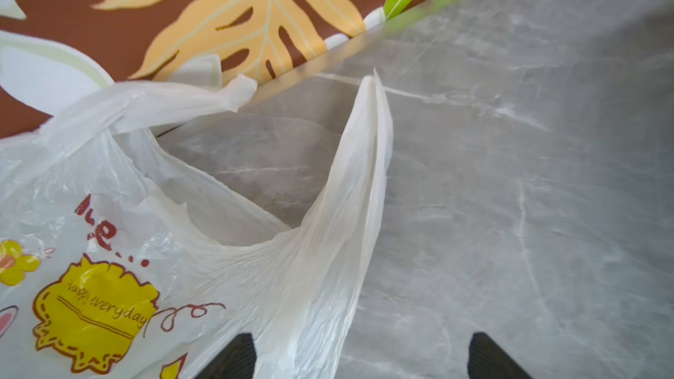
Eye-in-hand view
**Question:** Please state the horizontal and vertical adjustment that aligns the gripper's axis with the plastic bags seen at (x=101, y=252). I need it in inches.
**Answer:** Move 8.3 inches to the left and 1.9 inches down.

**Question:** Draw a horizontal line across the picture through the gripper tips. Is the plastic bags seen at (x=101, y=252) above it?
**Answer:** Yes.

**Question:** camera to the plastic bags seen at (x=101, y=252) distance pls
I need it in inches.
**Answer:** 8.6 inches from the camera.

